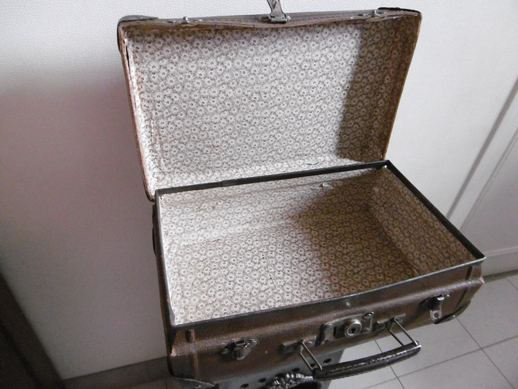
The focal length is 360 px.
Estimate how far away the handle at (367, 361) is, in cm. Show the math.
Edges: (313, 378), (421, 348)
Real size ≈ 12.8 cm
Apparent size = √((421 - 313)² + (378 - 348)²) = 112 px
Distance = focal length × real size / apparent size = 360 × 12.8 / 112 = 41.1 cm
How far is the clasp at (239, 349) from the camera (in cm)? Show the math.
Edges: (221, 353), (258, 340)
Real size ≈ 4.2 cm
Apparent size = √((258 - 221)² + (353 - 340)²) = 39 px
Distance = focal length × real size / apparent size = 360 × 4.2 / 39 = 38.8 cm
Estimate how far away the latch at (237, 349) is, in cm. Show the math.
Edges: (221, 352), (258, 342)
Real size ≈ 4.2 cm
Apparent size = √((258 - 221)² + (352 - 342)²) = 38 px
Distance = focal length × real size / apparent size = 360 × 4.2 / 38 = 39.8 cm
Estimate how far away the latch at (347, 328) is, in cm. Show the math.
Edges: (320, 333), (372, 320)
Real size ≈ 6.5 cm
Apparent size = √((372 - 320)² + (333 - 320)²) = 54 px
Distance = focal length × real size / apparent size = 360 × 6.5 / 54 = 43.3 cm
